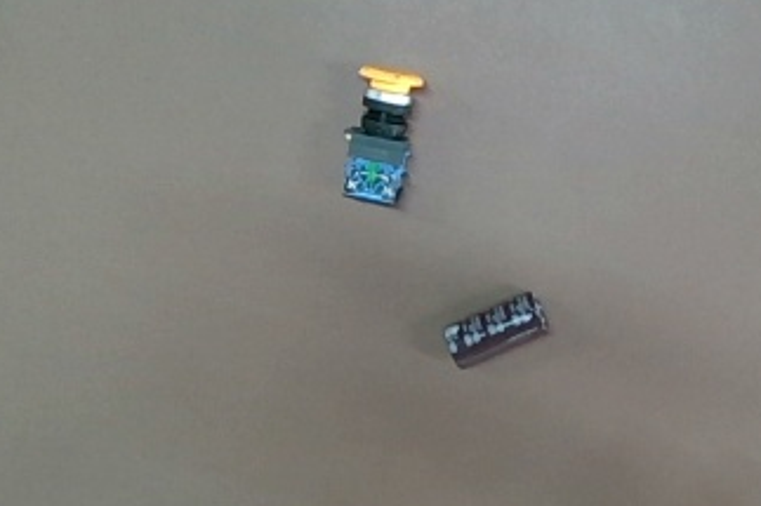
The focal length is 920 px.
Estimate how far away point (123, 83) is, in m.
0.576
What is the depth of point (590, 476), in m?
0.615
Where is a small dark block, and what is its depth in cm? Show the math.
Location: (486, 333)
Endpoints: (448, 350), (543, 308)
Apparent size = √((543 − 448)² + (350 − 308)²) = 104 px
Physical size ≈ 6.5 cm
Distance from the camera = focal length × physical size ÷ apparent size = 920 × 6.5 ÷ 104 = 57.5 cm
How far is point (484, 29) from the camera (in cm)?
56.1
